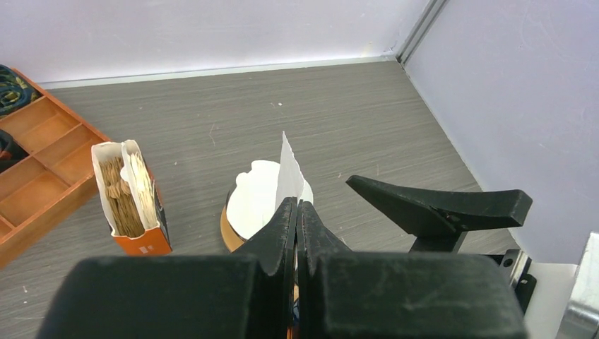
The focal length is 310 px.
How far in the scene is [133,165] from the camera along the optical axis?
0.391m

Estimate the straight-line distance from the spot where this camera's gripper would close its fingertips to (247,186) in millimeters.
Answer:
224

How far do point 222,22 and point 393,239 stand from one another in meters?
0.553

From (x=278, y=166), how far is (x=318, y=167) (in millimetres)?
246

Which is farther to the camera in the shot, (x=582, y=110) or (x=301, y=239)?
(x=582, y=110)

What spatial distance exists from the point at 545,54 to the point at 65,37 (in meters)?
0.891

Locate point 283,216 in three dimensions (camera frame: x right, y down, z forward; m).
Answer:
(-0.006, 0.017, 0.118)

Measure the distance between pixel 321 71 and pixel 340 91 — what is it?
0.074 metres

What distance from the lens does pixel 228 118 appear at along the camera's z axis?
638 millimetres

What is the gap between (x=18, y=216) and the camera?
17.80 inches

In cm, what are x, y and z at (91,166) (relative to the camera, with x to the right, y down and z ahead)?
(-35.4, -0.9, 51.5)

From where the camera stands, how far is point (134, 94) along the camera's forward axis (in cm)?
61.3

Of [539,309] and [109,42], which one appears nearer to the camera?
[539,309]

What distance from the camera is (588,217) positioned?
0.570 m

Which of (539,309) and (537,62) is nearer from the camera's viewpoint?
(539,309)

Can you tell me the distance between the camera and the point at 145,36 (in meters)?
0.585

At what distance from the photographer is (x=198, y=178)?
21.84 inches

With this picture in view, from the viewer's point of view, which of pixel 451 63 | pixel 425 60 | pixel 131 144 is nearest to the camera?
pixel 131 144

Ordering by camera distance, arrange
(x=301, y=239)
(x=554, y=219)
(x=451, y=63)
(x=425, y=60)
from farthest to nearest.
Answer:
1. (x=425, y=60)
2. (x=451, y=63)
3. (x=554, y=219)
4. (x=301, y=239)

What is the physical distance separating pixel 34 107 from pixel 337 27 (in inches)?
24.97

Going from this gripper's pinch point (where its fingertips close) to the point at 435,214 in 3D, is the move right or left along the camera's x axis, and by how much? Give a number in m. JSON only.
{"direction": "right", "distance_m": 0.097}

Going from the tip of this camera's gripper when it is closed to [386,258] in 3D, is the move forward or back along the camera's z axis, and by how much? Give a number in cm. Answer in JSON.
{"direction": "back", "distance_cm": 11.4}

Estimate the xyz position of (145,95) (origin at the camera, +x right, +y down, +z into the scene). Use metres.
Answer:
(-0.314, -0.154, 0.617)

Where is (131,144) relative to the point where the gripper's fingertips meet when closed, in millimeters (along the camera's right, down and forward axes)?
(-227, -55, 266)

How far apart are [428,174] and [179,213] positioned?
52.8 cm

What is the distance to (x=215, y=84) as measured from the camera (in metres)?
0.675

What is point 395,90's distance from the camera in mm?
808
